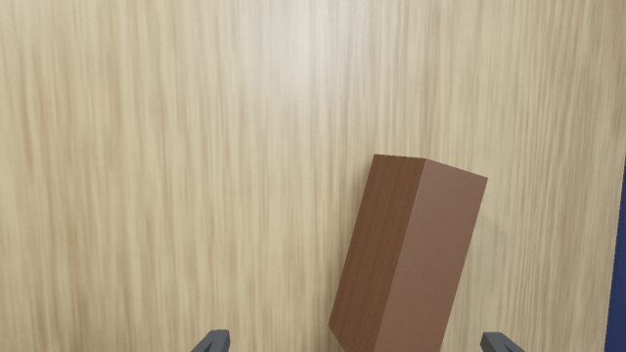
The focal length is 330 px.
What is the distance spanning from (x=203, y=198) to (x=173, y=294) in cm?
7.7

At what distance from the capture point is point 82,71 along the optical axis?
0.216 m

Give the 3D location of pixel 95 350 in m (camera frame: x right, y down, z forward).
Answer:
(-0.158, 0.127, 0.237)

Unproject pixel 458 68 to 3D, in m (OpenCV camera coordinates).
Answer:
(0.136, -0.101, 0.307)

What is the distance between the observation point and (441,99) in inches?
11.99

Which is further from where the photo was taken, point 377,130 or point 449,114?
point 449,114

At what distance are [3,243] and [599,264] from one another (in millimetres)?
586

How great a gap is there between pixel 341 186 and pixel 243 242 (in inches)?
3.72

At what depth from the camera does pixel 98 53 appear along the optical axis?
0.218 meters

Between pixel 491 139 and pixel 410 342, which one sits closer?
pixel 410 342

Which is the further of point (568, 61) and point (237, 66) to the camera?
point (568, 61)

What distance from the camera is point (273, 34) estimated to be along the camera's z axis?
0.825ft

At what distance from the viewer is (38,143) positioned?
213 millimetres

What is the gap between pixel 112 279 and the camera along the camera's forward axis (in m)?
0.235

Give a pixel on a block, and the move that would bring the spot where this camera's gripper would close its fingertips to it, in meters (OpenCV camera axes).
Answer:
[406,255], offset (0.052, 0.011, 0.135)

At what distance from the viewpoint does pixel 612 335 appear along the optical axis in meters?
0.563

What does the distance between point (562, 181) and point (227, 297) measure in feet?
1.228

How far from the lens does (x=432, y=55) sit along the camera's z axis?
29.7 centimetres
